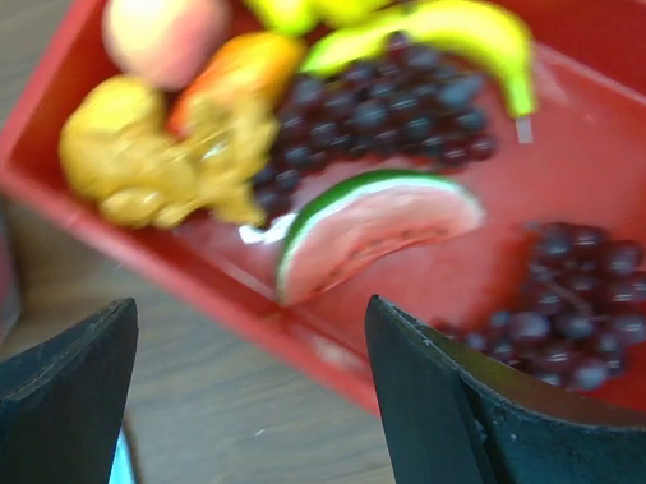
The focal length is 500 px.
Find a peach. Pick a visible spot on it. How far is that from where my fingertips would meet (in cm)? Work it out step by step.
Where the fingertips would meet: pixel (249, 308), depth ≈ 14.9 cm
Peach: pixel (165, 19), depth ≈ 30.9 cm
Forward = object depth − fingertip depth = 30.9 − 14.9 = 16.0 cm
Right of the fingertips ≈ -5.4 cm
Down from the fingertips ≈ -15.9 cm
Distance = √(forward² + right² + down²) = √(16.0² + (-5.4)² + (-15.9)²) = 23.2 cm
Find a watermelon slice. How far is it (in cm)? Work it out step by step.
Position in the image: (378, 213)
Opposite edges: (280, 258), (458, 184)
Size in the image = √((458 − 280)² + (258 − 184)²) = 193 px
Physical size ≈ 12.8 cm
Distance = focal length × physical size / size in the image = 500 × 12.8 / 193 = 33.2 cm
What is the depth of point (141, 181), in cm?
32.3
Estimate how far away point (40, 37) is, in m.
0.406
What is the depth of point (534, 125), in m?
0.354
